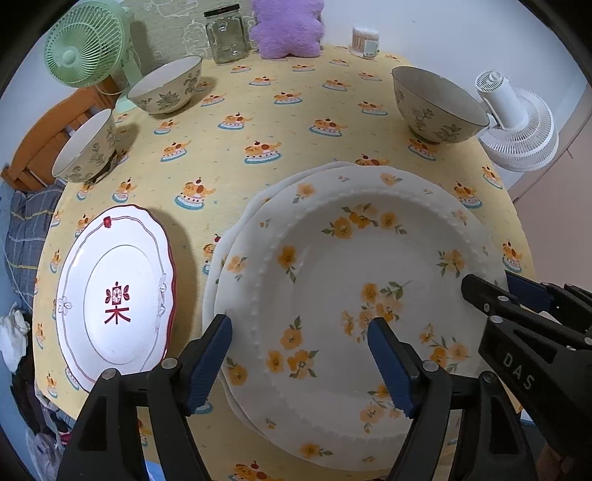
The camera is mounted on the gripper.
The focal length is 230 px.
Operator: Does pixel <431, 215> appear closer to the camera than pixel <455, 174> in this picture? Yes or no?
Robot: yes
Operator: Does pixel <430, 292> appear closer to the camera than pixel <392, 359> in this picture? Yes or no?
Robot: no
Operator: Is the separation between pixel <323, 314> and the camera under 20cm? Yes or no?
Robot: yes
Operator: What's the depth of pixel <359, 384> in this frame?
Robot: 12.5cm
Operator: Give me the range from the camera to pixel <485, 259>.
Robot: 12.0cm
